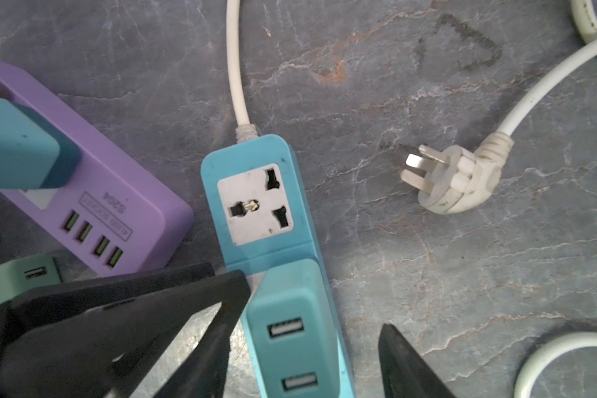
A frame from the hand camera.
Question: If this photo were mirrored by mistake, on which side of the white plug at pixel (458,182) would the socket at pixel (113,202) appear, left or right?
Answer: Right

Question: If the arm must stay on the far side of the socket from the white plug, which side of the socket should it be on, left or right?
Answer: Left

